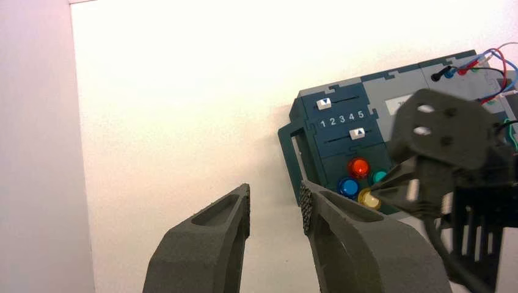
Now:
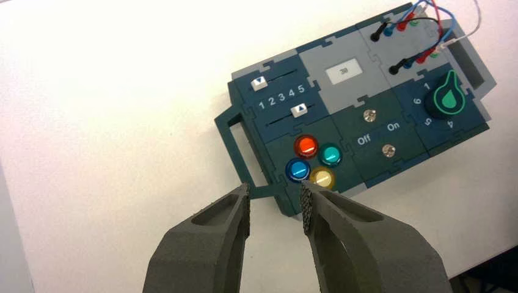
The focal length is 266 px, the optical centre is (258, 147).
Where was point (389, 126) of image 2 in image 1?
hidden
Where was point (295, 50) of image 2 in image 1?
[360, 78]
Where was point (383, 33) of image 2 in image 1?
[444, 75]
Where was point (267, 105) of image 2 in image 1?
[328, 125]
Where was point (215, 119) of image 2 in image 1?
[279, 130]
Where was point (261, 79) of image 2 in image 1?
[327, 100]
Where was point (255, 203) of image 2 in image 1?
[297, 211]
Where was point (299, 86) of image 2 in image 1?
[359, 112]
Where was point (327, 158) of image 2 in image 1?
[376, 181]
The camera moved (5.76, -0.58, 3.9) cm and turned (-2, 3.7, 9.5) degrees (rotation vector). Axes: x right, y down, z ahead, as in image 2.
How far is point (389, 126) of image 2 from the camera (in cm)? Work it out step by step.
In image 1: hidden, so can't triangulate
Estimated depth ≈ 35.6 cm
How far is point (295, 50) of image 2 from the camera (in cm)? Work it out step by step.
In image 1: (360, 78)
Lens distortion: small
Without the rotation = (360, 78) rotated by (2, -3.7, -9.5) degrees = (329, 55)
Parallax in x = 329 − 295 = 34 px
Pixels from centre = 329 − 258 = 71 px
Depth = (focal length × move right − pixels from centre × move ahead) ÷ parallax = (266 × 5.76 − 71 × 3.9) ÷ 34 = (1532.16 − 276.9) ÷ 34 = 1255.26 ÷ 34 = 36.9 cm
